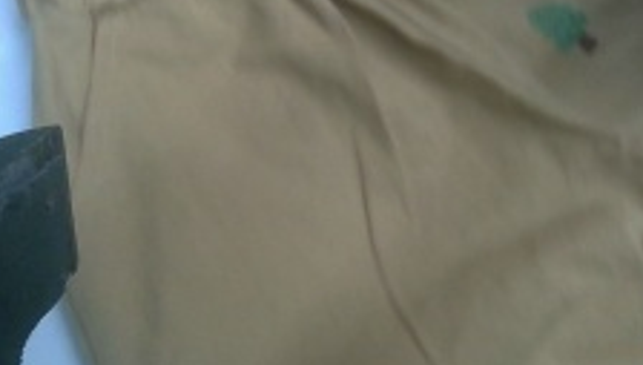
What's the camera depth reading for the point at <61, 225> in cm? Answer: From the lens, the point at <61, 225> is about 8.3 centimetres away.
What's the camera depth reading for the point at <440, 331> in cm? Answer: The camera's distance to the point at <440, 331> comes out to 18.1 centimetres.
What distance is the point at <213, 153> from the camera at in cm? Answer: The distance from the camera to the point at <213, 153> is 21.3 centimetres.
What's the distance to the point at <541, 199> from the camera position in cm? Answer: The distance from the camera to the point at <541, 199> is 20.6 centimetres.
The point at <291, 211> nearer to the lens than the point at <592, 67>? Write 1 for yes and 0 for no. Answer: 1
